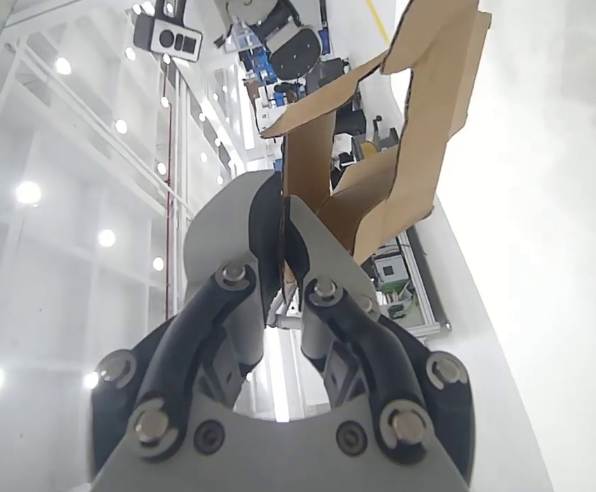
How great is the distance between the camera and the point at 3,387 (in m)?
3.832

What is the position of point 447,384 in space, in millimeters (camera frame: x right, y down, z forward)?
(31, 29, 74)

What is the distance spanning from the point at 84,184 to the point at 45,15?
264.9 centimetres

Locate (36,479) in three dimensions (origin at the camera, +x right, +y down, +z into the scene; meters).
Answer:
(-3.125, 2.817, 3.973)

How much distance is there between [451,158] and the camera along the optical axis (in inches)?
20.36

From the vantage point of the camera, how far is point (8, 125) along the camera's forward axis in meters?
4.110

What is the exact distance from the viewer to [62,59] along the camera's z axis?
16.369 feet

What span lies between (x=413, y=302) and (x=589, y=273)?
292.0 centimetres

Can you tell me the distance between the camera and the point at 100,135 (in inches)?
220.27

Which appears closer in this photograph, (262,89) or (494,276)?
(494,276)

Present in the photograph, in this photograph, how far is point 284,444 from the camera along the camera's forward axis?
6.2 cm

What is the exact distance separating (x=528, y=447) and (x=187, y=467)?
2563 millimetres

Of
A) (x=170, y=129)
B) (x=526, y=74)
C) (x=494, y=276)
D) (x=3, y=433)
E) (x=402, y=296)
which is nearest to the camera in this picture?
(x=526, y=74)

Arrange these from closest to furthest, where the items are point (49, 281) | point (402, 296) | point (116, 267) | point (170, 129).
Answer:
1. point (402, 296)
2. point (49, 281)
3. point (116, 267)
4. point (170, 129)

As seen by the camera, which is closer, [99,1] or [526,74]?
[526,74]

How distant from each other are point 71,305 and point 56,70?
3844mm

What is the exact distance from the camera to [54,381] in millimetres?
4324

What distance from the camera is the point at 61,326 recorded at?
451.5 centimetres

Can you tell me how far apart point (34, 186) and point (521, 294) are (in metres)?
5.662

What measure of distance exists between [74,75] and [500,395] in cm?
705.3

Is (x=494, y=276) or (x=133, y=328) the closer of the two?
(x=494, y=276)

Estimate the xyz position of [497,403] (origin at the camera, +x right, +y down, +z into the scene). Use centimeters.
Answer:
(128.8, 102.0, 229.1)

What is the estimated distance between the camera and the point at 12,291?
397.3 centimetres
